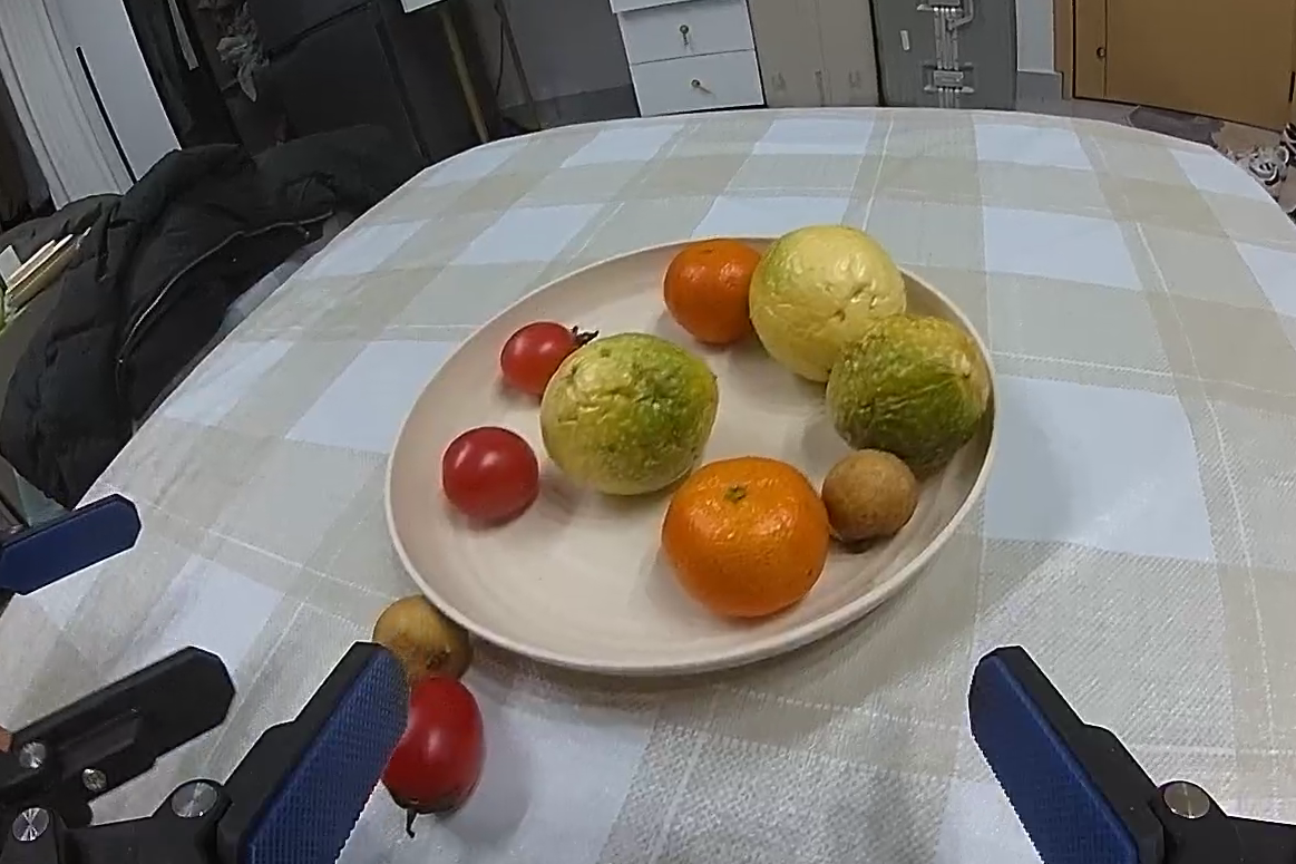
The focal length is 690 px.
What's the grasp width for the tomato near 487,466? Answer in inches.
1.3
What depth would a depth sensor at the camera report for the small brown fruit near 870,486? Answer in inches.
7.1
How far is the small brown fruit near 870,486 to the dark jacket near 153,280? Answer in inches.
31.5
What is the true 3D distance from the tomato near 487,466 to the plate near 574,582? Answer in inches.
1.9
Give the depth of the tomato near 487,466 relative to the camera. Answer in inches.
8.6
